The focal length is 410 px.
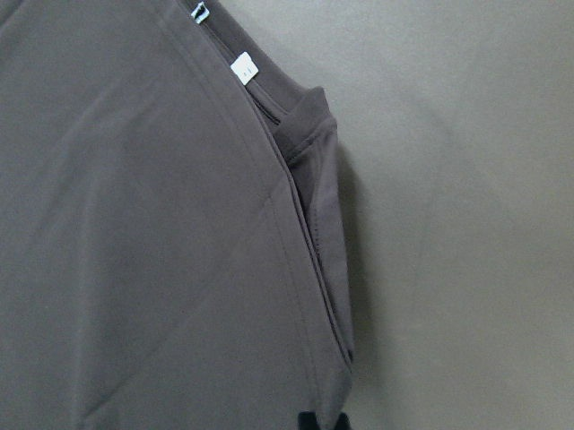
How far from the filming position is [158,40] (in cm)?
26.4

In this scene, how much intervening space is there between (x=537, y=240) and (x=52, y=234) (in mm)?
298

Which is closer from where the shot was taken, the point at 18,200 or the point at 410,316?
the point at 410,316

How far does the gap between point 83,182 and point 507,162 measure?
0.255 metres

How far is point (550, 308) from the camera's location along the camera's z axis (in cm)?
20.0

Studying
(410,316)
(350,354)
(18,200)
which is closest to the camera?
(350,354)

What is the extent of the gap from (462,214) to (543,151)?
0.048 meters

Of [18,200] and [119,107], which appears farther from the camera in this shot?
[18,200]

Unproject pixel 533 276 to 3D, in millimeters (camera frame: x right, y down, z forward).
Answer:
(120, 31, 203)

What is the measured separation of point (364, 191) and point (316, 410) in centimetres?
11.5

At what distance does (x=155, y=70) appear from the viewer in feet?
0.866

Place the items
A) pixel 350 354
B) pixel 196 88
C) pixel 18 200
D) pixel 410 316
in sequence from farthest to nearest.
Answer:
1. pixel 18 200
2. pixel 196 88
3. pixel 410 316
4. pixel 350 354

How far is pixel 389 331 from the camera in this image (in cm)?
22.2

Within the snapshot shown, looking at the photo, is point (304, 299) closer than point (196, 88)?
Yes

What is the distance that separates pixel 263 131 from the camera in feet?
0.752

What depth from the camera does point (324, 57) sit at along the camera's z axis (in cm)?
23.8

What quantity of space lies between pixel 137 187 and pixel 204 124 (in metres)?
0.059

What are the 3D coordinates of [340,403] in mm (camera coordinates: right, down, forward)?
(25, 90, 197)

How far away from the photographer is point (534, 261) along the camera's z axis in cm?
20.3

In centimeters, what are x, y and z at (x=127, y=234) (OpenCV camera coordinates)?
(-10.1, 1.3, 26.2)

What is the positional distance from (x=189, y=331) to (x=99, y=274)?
0.074 meters

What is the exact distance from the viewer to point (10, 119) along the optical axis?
0.995ft

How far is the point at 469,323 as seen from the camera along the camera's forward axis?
0.691 ft
